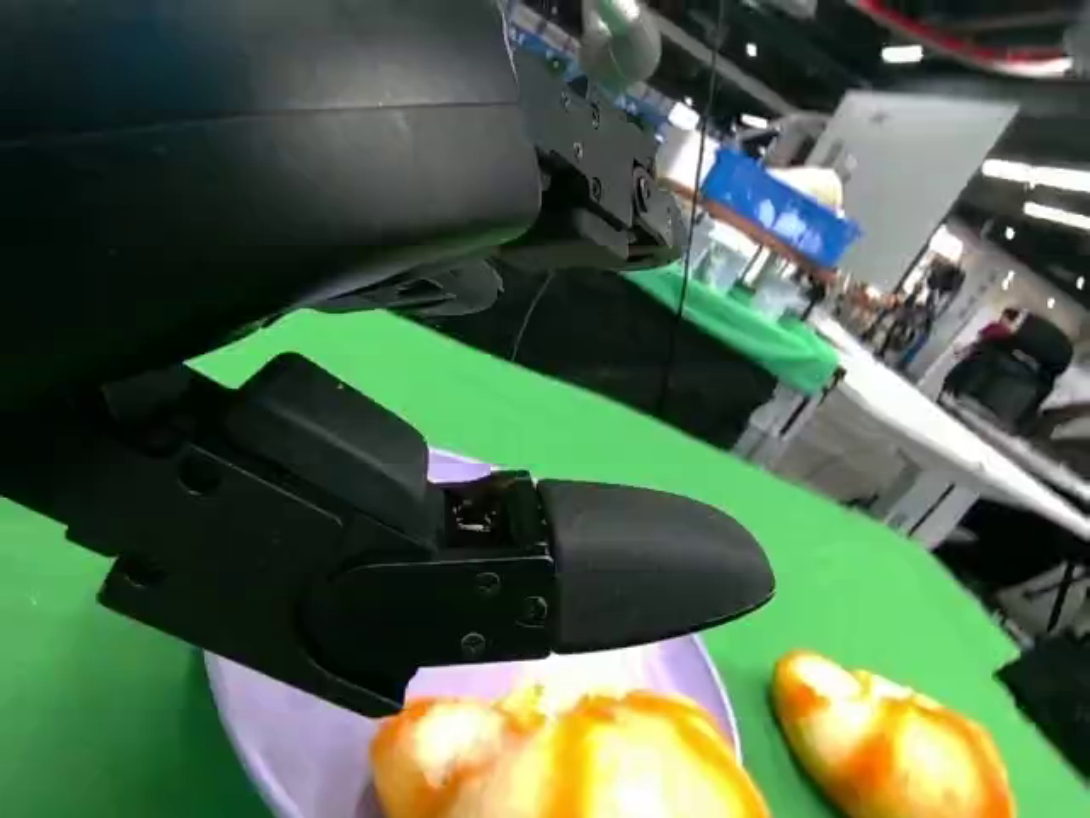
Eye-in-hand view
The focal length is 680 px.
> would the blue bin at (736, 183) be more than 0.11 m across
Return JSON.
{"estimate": false}
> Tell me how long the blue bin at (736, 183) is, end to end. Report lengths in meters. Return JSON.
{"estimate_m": 0.222}
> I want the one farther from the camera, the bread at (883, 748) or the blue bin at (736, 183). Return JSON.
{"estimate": "blue bin"}
